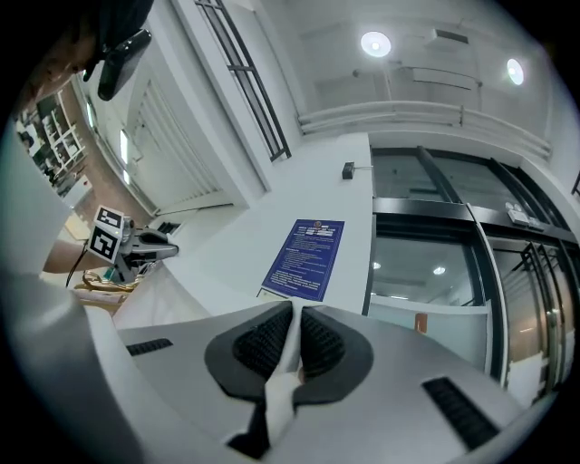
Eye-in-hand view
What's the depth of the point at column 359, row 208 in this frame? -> 749 millimetres from the camera.
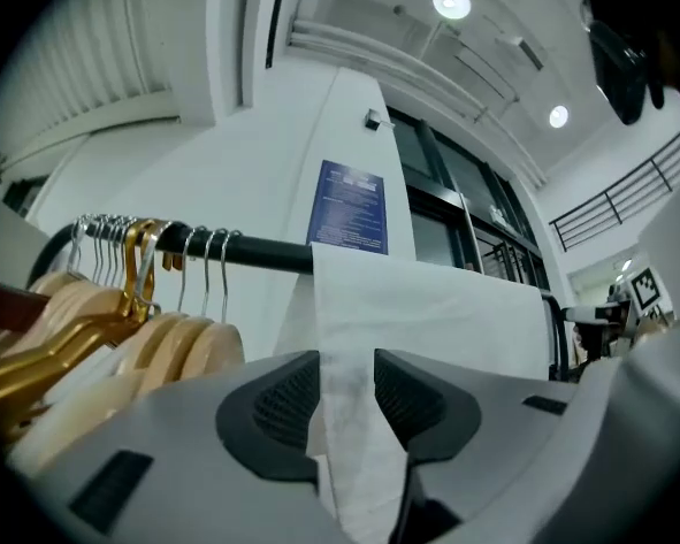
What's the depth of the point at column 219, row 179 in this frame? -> 538 millimetres from the camera.
